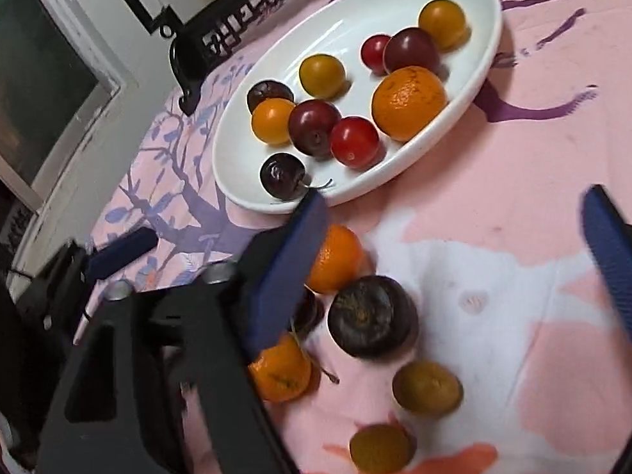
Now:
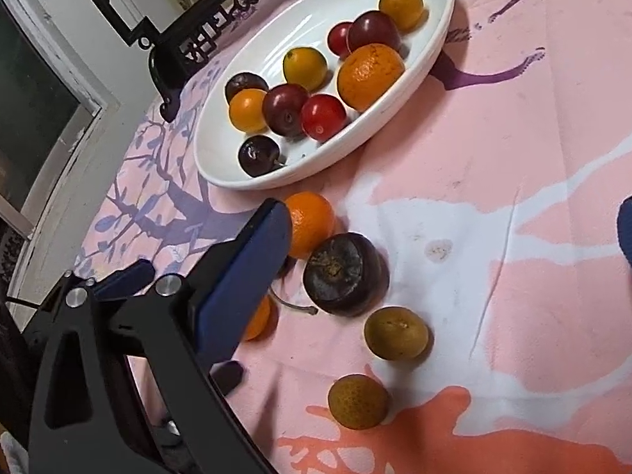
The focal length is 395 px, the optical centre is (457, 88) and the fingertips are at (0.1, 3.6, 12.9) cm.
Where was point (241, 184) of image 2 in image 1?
[259, 207]
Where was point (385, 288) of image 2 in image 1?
[415, 338]
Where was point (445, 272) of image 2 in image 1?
[480, 326]
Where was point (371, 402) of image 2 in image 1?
[394, 450]
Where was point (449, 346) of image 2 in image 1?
[479, 403]
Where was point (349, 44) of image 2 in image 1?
[385, 62]
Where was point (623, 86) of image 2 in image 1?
out of view
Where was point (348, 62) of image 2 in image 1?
[384, 84]
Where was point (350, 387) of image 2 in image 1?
[373, 435]
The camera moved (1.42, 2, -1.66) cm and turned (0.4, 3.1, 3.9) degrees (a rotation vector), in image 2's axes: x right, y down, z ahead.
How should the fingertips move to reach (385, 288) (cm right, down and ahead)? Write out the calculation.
Match in image 1: (415, 338)
Lens distortion: too large to triangulate
Depth ≈ 16.8 cm
Right of the camera ≈ -3.4 cm
Down from the camera ≈ 9.5 cm
From the fingertips = (right, down, depth) − fingertips = (-3.4, 9.5, 16.8) − (0.1, 3.6, 12.9) = (-3.5, 5.9, 3.9) cm
Between the fingers? no
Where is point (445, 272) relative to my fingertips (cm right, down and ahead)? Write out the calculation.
Match in image 1: (480, 326)
Lens distortion: too large to triangulate
Depth ≈ 16.4 cm
Right of the camera ≈ -0.5 cm
Down from the camera ≈ 8.3 cm
From the fingertips = (right, down, depth) − fingertips = (-0.5, 8.3, 16.4) − (0.1, 3.6, 12.9) = (-0.6, 4.7, 3.5) cm
Between the fingers? no
